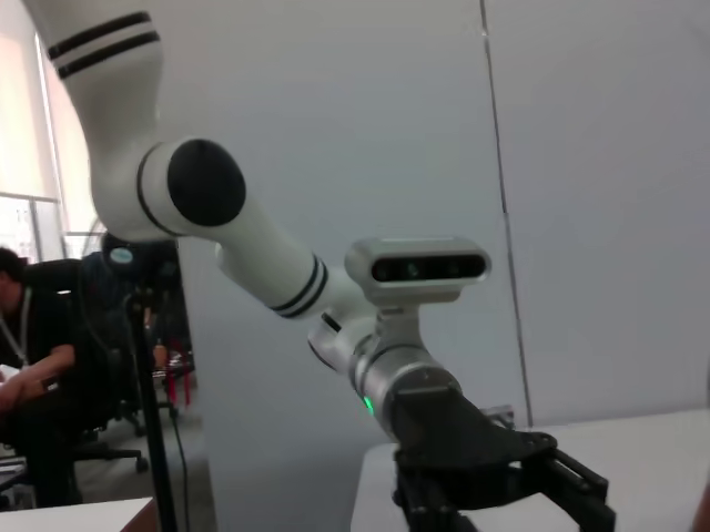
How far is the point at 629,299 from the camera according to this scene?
2.598 ft

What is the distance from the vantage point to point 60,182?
407.7 centimetres

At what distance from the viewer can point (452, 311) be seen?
803 millimetres

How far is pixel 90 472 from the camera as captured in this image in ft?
9.360

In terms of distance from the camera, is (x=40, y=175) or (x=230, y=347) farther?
(x=40, y=175)

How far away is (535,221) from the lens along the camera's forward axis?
79.3cm

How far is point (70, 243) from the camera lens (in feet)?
13.461

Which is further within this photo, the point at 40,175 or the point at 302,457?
the point at 40,175

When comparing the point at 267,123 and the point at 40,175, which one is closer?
the point at 267,123

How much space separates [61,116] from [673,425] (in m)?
4.213

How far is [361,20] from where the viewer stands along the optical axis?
791mm

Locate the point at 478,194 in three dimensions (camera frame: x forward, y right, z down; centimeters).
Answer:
(79.3, 13.7, -8.7)

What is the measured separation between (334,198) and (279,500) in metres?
0.376

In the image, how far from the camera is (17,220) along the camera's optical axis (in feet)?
12.337

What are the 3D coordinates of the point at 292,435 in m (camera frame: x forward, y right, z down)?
(0.825, -0.086, 0.205)

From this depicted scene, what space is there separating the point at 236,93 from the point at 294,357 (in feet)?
1.064

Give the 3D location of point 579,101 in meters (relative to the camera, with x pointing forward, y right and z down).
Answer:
(0.783, 0.251, -0.193)

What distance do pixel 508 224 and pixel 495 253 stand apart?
1.47 inches

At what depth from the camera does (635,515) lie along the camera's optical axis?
571mm

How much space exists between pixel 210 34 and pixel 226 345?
1.223ft

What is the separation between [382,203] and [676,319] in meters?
0.369
